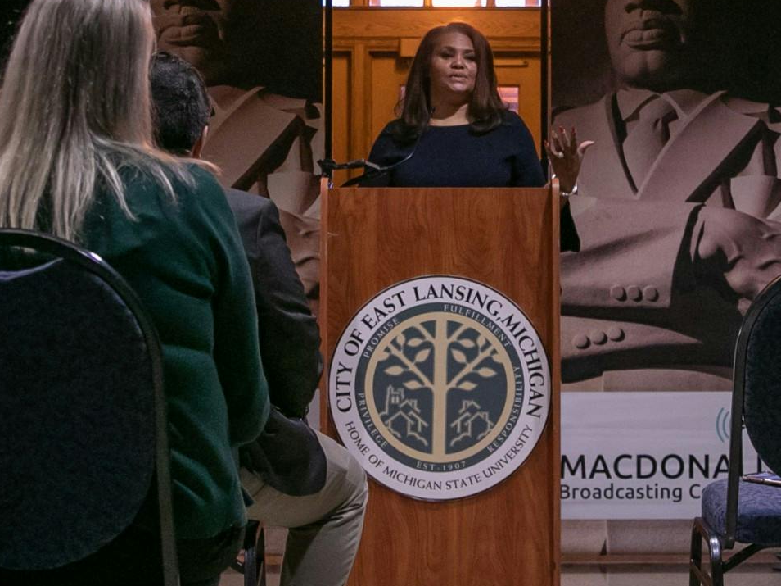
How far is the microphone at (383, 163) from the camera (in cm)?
387.0
